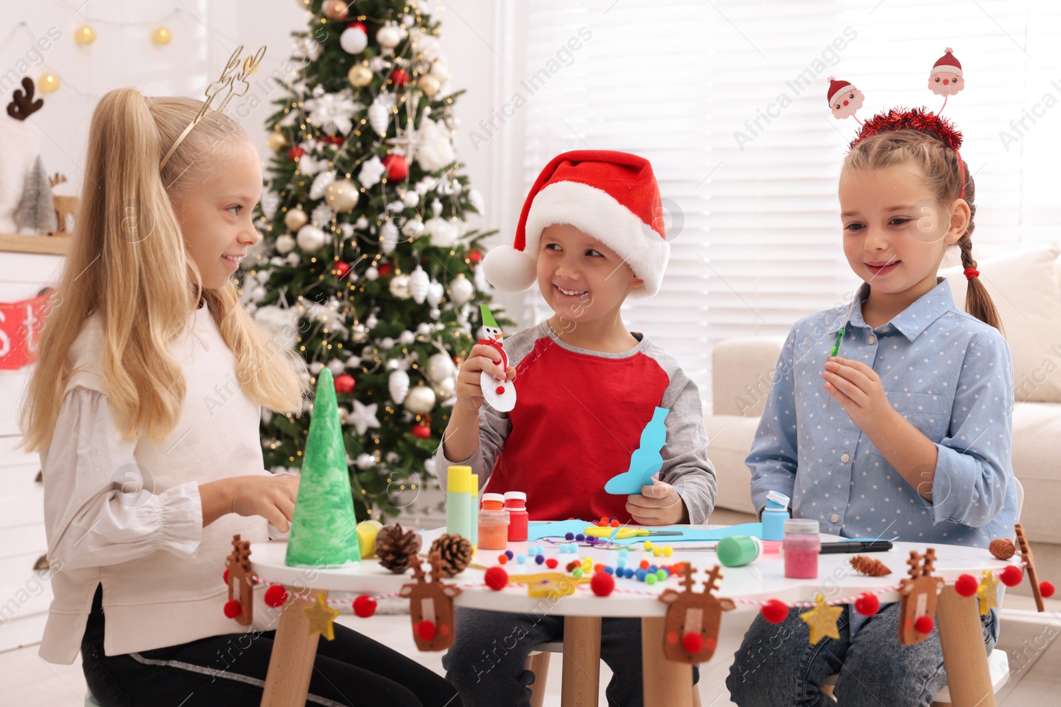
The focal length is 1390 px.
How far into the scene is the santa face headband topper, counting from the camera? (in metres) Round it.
2.3 m
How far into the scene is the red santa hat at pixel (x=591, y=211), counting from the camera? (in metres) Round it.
2.3 m
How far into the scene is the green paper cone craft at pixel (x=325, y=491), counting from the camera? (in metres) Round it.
1.7 m
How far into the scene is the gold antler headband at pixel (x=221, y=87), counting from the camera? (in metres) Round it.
2.1 m
